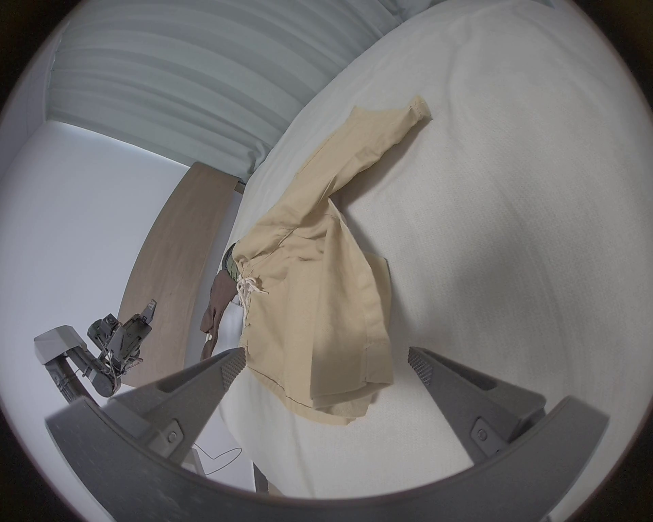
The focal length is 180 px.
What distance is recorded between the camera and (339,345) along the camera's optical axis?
115 millimetres

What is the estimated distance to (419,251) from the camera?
127 mm

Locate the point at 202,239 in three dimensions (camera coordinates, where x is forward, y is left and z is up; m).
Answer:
(0.954, 0.762, 0.145)

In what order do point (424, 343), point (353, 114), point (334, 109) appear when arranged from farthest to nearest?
point (334, 109) → point (353, 114) → point (424, 343)

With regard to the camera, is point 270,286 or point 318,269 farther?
point 270,286

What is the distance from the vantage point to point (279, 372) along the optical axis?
210 millimetres

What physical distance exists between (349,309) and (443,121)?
0.21 m

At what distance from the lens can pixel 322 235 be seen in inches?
8.38

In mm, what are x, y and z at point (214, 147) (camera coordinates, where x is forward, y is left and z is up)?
(977, 782, 808)

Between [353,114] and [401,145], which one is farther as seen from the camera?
[353,114]

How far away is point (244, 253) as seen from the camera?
334 millimetres

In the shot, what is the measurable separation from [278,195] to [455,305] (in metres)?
0.48

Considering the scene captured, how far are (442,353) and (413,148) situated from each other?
0.19 meters

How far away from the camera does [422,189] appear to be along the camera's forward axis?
0.14 meters

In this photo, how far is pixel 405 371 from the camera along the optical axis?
0.349 feet

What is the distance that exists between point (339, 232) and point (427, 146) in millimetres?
125

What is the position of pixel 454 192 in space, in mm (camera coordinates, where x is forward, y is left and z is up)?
(112, -101, 54)

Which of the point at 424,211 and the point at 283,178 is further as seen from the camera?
the point at 283,178

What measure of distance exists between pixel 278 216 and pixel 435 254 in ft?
0.68

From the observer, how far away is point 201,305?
831mm

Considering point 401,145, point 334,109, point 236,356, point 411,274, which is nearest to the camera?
point 236,356

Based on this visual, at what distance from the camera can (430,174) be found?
13.3 cm

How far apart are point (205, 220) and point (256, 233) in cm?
99.8
